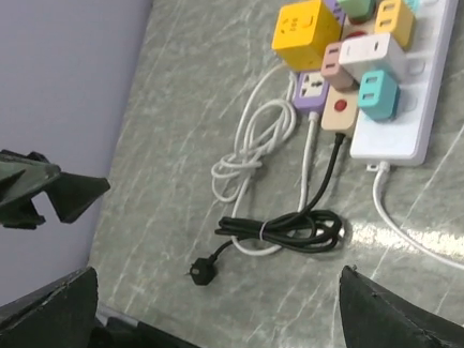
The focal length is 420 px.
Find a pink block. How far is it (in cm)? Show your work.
Position in the image: (333, 72)
Edge pixels: (327, 47), (341, 89)
Size in pixels = sqrt((341 - 327)^2 + (89 - 47)^2) = 44 px
Physical size: about 5.0 cm
Distance = focal length * physical size / size in pixels = 420 * 5.0 / 44 = 47.7 cm
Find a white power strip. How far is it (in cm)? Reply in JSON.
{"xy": [398, 141], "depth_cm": 45.2}
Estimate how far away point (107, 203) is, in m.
0.892
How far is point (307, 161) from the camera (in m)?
0.554
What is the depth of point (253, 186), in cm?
62.0
